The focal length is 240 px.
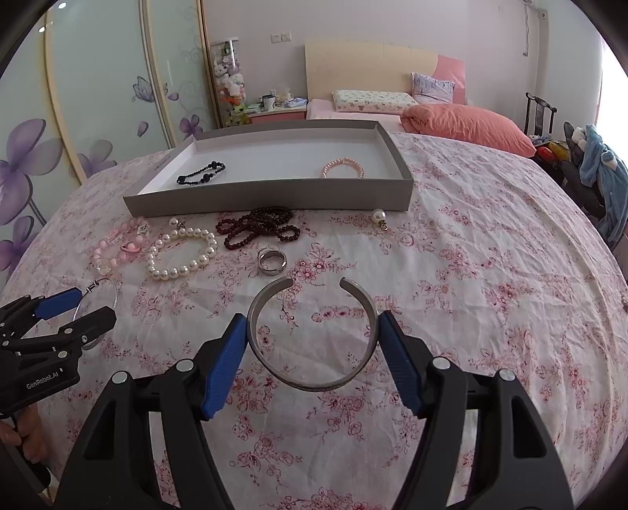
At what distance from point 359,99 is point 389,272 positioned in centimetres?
178.7

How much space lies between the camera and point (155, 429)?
9.5 centimetres

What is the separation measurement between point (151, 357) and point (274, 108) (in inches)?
80.44

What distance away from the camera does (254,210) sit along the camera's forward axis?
0.22m

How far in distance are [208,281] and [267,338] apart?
7.0 cm

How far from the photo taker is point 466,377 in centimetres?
6.2

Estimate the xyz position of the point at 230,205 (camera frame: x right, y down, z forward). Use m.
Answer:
(-0.083, -0.049, 0.228)

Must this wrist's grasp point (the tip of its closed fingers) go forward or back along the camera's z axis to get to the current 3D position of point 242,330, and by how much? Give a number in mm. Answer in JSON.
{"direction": "back", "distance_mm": 19}

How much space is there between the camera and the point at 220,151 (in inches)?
14.17

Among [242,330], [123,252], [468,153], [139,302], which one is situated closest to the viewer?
[242,330]

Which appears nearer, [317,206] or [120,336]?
[120,336]

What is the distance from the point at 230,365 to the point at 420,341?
0.257 ft

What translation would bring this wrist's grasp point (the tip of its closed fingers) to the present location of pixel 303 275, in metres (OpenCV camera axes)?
(-0.009, -0.022, 0.047)

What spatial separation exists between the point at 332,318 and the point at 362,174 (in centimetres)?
18.2

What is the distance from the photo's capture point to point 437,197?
0.24 metres

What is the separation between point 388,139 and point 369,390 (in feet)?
0.95

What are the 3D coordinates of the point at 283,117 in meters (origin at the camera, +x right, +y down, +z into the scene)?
(-0.239, -1.103, 1.723)

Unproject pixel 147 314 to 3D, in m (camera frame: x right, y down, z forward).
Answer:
(-0.131, 0.047, 0.154)

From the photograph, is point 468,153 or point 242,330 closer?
point 242,330

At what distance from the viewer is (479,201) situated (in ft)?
0.77

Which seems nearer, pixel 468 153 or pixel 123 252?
pixel 123 252

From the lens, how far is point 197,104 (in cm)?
156.7

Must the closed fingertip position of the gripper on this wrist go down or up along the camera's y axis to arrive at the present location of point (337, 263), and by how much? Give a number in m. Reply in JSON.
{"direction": "up", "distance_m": 0.030}

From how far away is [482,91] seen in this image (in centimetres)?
160.0

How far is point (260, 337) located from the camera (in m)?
0.14

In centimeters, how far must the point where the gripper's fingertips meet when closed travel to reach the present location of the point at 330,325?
2.2

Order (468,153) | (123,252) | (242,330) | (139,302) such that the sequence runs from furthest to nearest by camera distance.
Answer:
1. (468,153)
2. (123,252)
3. (139,302)
4. (242,330)
